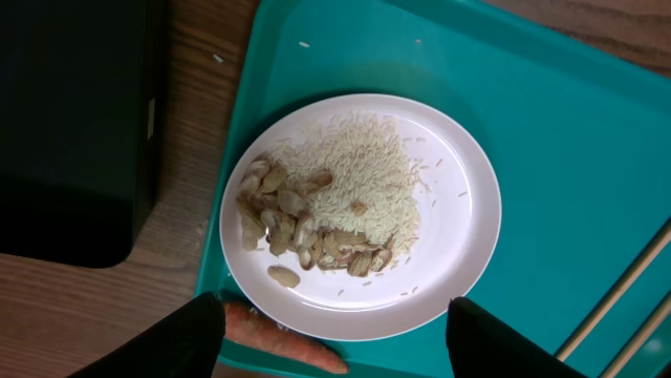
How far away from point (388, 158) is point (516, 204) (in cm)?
10.6

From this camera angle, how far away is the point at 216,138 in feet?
0.721

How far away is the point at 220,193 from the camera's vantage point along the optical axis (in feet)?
0.716

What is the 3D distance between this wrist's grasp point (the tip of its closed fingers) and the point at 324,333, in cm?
18.6

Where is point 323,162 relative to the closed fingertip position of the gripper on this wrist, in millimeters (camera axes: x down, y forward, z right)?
(-52, 123, -8)

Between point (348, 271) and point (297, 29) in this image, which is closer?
point (297, 29)

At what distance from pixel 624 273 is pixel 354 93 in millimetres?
268

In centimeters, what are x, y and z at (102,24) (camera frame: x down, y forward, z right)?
(-9.4, 19.1, -13.3)

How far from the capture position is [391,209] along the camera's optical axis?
0.741 feet

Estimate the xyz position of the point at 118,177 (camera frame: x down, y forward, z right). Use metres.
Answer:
(-0.008, 0.226, -0.145)

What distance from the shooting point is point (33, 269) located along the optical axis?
251 millimetres

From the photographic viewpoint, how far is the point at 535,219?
25.4 cm

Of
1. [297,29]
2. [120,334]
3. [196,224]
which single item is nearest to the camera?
[297,29]

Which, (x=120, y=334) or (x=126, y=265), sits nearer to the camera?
(x=126, y=265)

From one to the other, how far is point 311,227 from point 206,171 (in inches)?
3.18

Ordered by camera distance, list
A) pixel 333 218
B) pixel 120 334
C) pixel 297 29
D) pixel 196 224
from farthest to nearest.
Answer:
pixel 120 334 → pixel 196 224 → pixel 333 218 → pixel 297 29

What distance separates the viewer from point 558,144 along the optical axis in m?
0.231

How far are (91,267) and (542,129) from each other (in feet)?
0.979

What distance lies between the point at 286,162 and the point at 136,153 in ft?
0.274

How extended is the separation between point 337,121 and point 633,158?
212mm

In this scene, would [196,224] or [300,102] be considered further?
[196,224]

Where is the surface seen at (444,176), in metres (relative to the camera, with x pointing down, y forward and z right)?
(-0.009, 0.231, 0.073)

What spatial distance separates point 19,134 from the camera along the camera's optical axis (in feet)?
0.698

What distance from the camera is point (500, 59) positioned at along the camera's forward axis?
0.680ft

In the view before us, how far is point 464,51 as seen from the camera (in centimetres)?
20.5

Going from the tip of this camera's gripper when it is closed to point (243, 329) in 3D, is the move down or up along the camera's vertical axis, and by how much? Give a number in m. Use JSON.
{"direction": "down", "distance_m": 0.071}

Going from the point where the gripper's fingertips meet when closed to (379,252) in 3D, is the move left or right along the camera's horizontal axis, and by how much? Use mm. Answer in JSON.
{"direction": "right", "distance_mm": 31}
